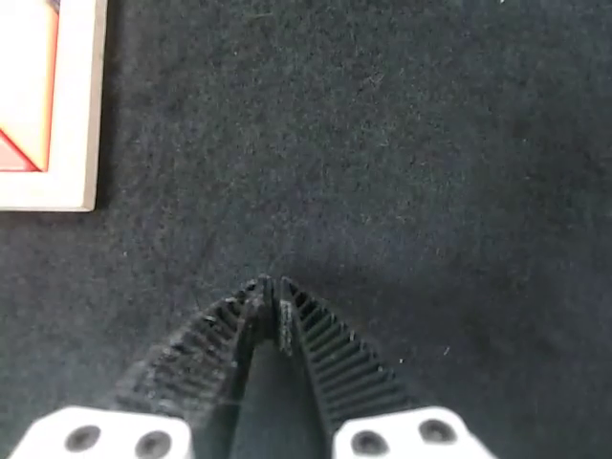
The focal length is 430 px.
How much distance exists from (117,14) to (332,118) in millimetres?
82

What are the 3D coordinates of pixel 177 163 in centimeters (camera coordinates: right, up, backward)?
(-4.2, 2.0, -14.8)

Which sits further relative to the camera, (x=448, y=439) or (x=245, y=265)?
(x=245, y=265)

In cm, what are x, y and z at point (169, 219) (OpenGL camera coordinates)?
(-4.4, 0.1, -14.6)

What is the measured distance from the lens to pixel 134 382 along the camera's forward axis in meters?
0.087

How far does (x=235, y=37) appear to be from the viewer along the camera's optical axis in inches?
5.97

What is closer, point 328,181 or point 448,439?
point 448,439

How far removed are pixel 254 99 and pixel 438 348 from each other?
106 mm

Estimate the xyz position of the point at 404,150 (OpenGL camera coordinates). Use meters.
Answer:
(0.037, 0.025, -0.152)

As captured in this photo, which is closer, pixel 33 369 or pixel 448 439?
pixel 448 439

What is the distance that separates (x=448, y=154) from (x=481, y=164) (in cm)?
1.2

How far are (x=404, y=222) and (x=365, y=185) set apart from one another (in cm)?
1.9

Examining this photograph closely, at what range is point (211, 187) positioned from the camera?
5.82 inches

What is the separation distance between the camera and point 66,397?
0.142 m

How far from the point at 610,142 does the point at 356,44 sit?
98 mm

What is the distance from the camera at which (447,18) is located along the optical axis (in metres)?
0.156

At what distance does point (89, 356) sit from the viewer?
0.143 m

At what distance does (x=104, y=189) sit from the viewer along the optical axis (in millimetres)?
146

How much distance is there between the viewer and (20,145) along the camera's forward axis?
13.8 cm

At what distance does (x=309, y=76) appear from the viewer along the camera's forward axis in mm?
152

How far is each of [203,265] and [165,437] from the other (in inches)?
3.03
